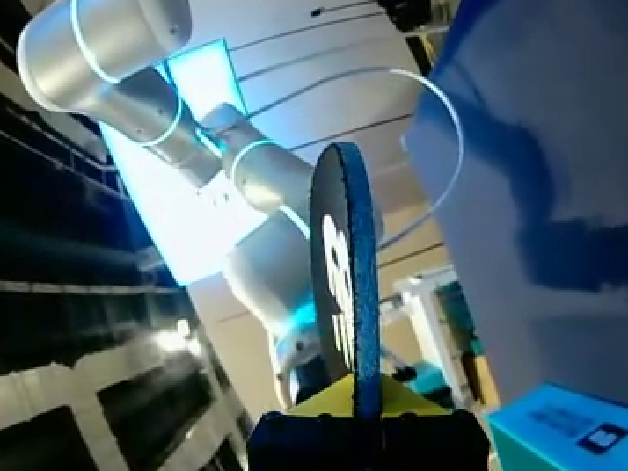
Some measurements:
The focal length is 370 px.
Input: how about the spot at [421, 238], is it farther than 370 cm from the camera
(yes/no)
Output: no
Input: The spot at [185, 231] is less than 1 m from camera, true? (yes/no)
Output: no
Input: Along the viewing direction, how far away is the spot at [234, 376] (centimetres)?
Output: 215.9 cm.
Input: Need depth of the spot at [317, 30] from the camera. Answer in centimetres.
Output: Estimated at 214.3 cm.
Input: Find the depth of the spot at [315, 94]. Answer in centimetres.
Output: About 211.7 cm.
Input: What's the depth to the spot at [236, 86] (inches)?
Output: 58.2 in, roughly.
